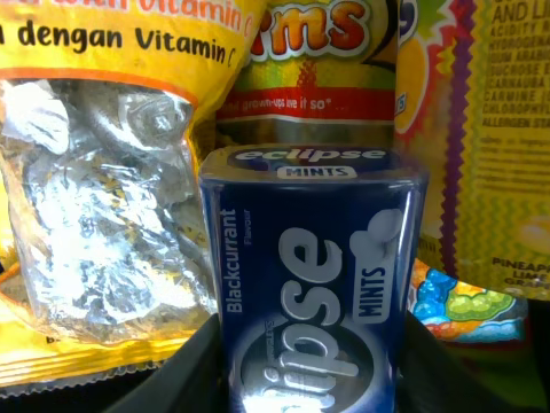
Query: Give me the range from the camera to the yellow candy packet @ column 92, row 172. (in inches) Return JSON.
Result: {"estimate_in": 3.7}
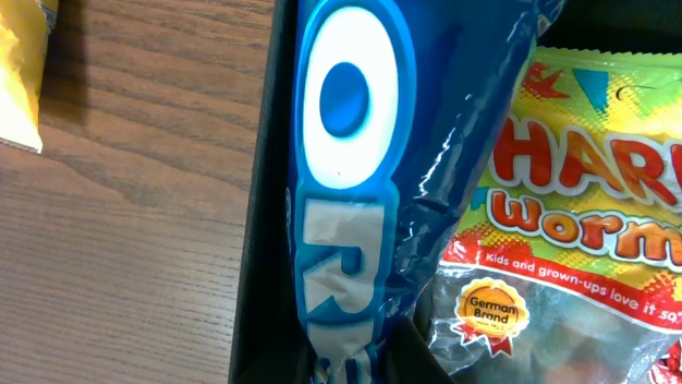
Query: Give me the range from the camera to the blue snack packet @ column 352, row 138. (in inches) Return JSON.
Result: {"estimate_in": 2.6}
